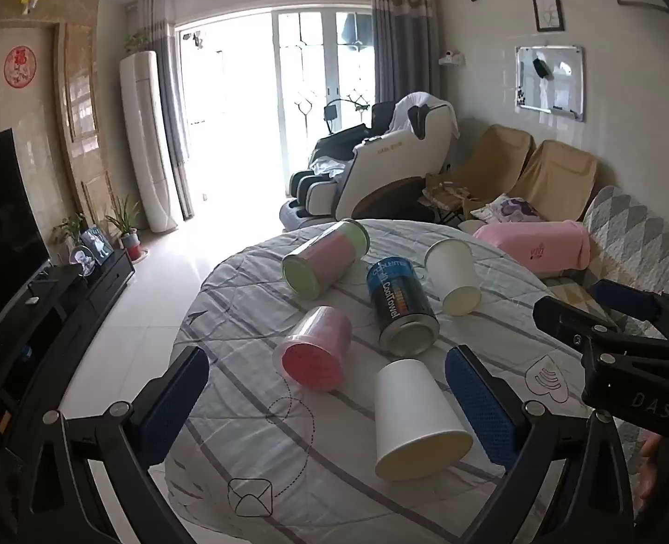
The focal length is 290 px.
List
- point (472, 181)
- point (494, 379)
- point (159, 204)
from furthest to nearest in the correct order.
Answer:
point (159, 204), point (472, 181), point (494, 379)

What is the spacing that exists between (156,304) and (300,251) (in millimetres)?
1526

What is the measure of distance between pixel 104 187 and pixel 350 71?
98.90 inches

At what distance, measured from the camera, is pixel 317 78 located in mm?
2358

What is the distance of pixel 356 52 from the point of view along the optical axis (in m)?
2.25

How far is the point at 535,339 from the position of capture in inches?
11.36

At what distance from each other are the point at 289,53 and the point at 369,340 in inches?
114.76

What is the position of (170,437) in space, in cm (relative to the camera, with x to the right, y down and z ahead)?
(-5.1, 5.3, 6.8)

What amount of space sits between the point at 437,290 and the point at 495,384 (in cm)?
29.4

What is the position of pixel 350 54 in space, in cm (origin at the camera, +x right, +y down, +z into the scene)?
(17.7, -218.3, 226.2)

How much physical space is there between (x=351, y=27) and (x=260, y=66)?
105.8cm

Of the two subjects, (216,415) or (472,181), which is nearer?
(216,415)

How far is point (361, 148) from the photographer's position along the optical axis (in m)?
1.61

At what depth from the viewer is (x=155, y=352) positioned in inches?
45.61

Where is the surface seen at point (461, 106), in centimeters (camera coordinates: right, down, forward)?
(116.8, -148.8, 209.5)

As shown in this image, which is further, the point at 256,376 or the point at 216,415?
the point at 256,376

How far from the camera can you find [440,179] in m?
1.92

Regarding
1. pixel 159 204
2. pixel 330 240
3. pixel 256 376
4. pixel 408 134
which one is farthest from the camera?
pixel 159 204

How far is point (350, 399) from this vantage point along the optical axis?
252 mm

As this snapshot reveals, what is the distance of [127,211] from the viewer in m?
1.89

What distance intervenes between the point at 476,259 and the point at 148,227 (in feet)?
9.42

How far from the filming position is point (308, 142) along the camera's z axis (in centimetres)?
269.3

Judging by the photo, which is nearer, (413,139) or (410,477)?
(410,477)
